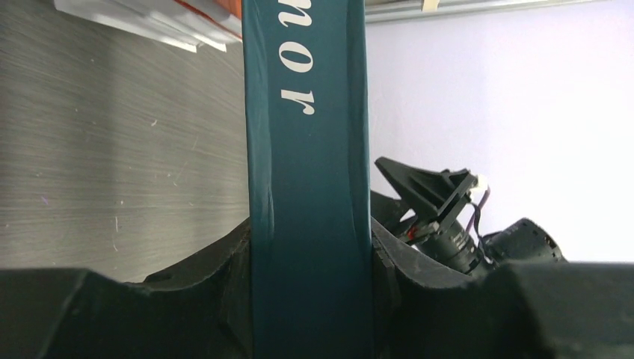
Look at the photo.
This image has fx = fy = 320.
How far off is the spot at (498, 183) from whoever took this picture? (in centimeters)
65.4 cm, roughly.
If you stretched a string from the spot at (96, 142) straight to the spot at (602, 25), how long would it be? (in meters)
Straight line: 0.894 m.
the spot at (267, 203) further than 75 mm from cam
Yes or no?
yes
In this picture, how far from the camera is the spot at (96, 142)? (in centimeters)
33.4 cm.
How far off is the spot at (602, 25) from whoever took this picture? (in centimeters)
63.5 cm from the camera.
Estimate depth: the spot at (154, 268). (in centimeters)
Around 41.5 cm.
